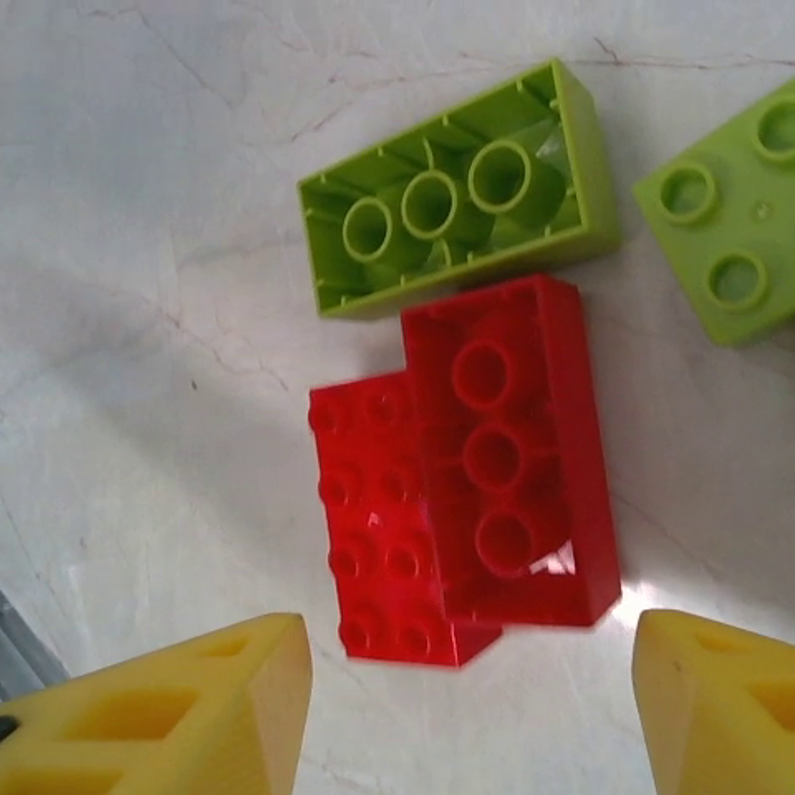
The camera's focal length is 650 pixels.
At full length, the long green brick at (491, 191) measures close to 6.5cm.
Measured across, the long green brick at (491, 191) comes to 3.3cm.
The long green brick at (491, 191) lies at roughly 12.4cm from the camera.
